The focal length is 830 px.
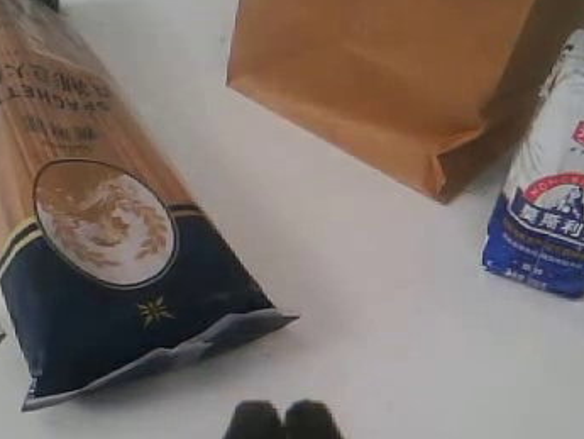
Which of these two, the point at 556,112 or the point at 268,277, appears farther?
the point at 268,277

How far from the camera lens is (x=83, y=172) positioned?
0.321m

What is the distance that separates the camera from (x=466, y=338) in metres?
0.342

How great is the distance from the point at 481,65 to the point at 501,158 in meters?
0.082

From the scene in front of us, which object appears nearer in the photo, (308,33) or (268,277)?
(268,277)

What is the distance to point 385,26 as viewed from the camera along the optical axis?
0.379 m

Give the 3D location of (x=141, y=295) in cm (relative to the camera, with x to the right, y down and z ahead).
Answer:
(-5.2, 2.6, 28.3)

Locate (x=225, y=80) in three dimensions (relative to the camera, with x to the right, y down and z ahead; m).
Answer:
(-0.036, -0.076, 0.460)

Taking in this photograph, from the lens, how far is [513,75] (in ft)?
1.273

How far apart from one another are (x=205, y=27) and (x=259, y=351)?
25.5cm

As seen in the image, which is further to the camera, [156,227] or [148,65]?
[148,65]

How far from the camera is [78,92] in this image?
1.209ft

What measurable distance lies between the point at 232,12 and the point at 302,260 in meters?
0.225

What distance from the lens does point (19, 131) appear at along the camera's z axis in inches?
13.04

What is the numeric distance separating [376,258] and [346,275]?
0.020 metres

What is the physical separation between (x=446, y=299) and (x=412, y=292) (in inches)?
0.58

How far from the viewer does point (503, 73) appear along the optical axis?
14.73 inches

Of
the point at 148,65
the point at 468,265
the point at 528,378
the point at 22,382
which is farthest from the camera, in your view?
the point at 148,65

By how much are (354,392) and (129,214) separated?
10.7cm

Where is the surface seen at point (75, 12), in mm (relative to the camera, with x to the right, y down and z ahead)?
(-128, -122, 495)

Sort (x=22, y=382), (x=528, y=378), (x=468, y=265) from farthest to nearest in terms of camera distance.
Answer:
1. (x=468, y=265)
2. (x=528, y=378)
3. (x=22, y=382)

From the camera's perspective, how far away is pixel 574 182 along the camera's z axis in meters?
0.323

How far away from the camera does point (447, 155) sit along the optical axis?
15.60 inches
